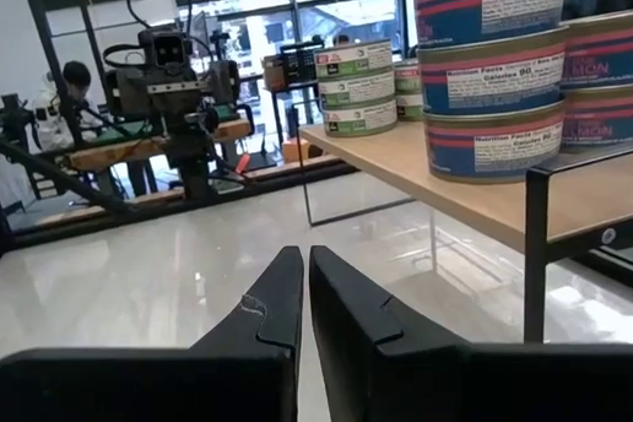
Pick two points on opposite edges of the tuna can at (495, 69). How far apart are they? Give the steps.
Real size ≈ 4.1 cm
Opposite edges: (491, 42), (502, 111)
Size in the image = √((502 − 491)² + (111 − 42)²) = 70 px
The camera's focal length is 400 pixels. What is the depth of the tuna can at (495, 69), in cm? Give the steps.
Distance from the camera = focal length × real size ÷ size in the image = 400 × 4.1 ÷ 70 = 23.4 cm
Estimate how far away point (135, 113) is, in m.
0.536
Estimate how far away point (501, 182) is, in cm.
25.3
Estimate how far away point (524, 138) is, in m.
0.241
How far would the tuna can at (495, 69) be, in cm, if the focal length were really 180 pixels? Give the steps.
Distance from the camera = focal length × real size ÷ size in the image = 180 × 4.1 ÷ 70 = 10.5 cm
